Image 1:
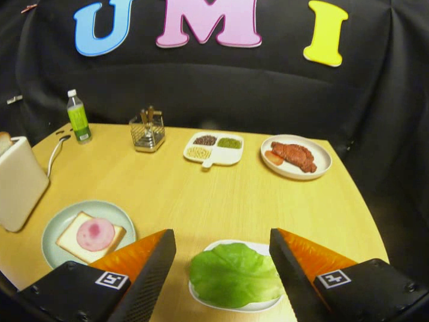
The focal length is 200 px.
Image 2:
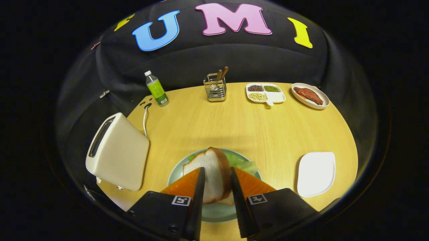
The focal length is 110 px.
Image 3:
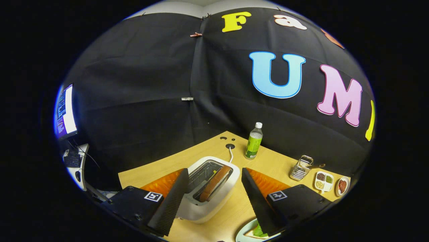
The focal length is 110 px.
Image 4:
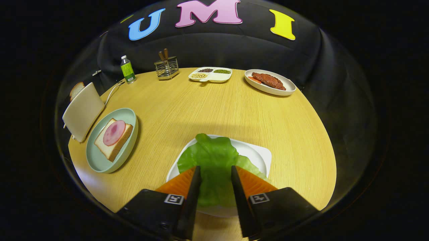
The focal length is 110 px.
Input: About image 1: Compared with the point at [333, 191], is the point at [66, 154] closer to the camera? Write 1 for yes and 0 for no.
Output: 0
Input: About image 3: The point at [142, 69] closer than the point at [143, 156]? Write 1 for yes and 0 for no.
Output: 1
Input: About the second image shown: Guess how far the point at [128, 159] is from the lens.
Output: Approx. 192 mm.
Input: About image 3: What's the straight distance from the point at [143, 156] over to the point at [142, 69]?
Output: Approx. 698 mm.
